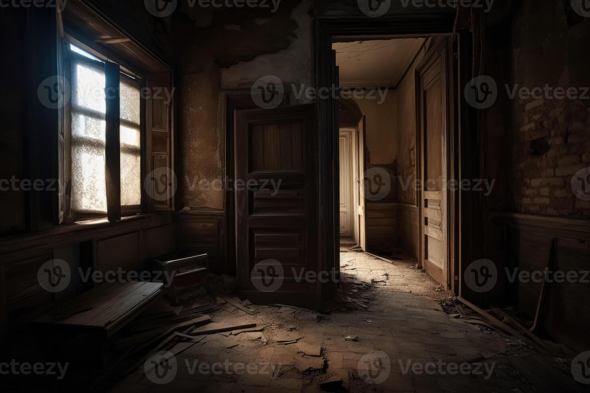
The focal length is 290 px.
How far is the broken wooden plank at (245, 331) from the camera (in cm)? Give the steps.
Edge pixels: (230, 332), (264, 328)
Actual size ≈ 31.5 cm
Apparent size = √((264 - 230)² + (332 - 328)²) = 34 px
Depth = focal length × actual size / apparent size = 290 × 31.5 / 34 = 268.7 cm
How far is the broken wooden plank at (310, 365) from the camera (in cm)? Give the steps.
Edge pixels: (294, 365), (325, 362)
Actual size ≈ 23.0 cm
Apparent size = √((325 - 294)² + (365 - 362)²) = 31 px
Depth = focal length × actual size / apparent size = 290 × 23.0 / 31 = 215.2 cm
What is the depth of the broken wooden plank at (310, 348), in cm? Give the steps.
Edge pixels: (297, 347), (321, 350)
Actual size ≈ 20.2 cm
Apparent size = √((321 - 297)² + (350 - 347)²) = 24 px
Depth = focal length × actual size / apparent size = 290 × 20.2 / 24 = 244.1 cm
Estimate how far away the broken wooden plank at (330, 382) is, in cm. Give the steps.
Edge pixels: (320, 389), (342, 377)
Actual size ≈ 16.2 cm
Apparent size = √((342 - 320)² + (389 - 377)²) = 25 px
Depth = focal length × actual size / apparent size = 290 × 16.2 / 25 = 187.9 cm
